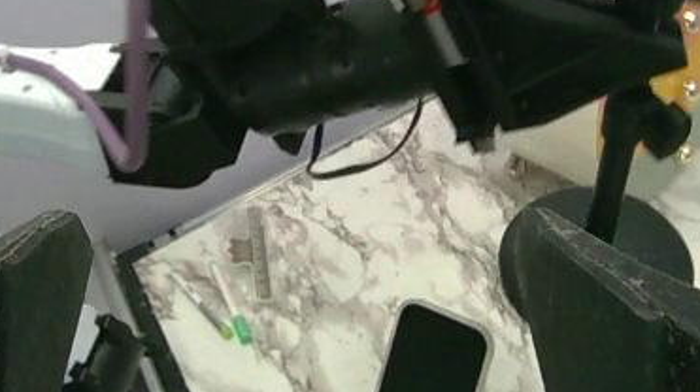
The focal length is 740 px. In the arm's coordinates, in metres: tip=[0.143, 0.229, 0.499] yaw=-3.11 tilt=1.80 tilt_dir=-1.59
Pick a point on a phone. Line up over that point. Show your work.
Phone: pixel (431, 379)
Going straight down, the gripper lands: below the image
Error right in the image ≈ 0.000 m
Error up in the image ≈ 0.201 m
Image right, in the arm's axes = (cos(yaw), sin(yaw)) = (cos(-3.11), sin(-3.11)) = (-1.000, -0.032)
Image up, in the arm's axes = (-sin(yaw), cos(yaw)) = (0.032, -1.000)
Move = error right · image right + error up · image up = 0.000 · (-1.000, -0.032) + 0.201 · (0.032, -1.000) = (0.006, -0.201) m
Target = tip + move = (0.143, 0.229) + (0.006, -0.201) = (0.149, 0.028) m
Length of the move = √(0.006² + (-0.201)²) = 0.201 m
Lined up before the move (within 0.02 m)? 0.201 ≥ 0.02, so no
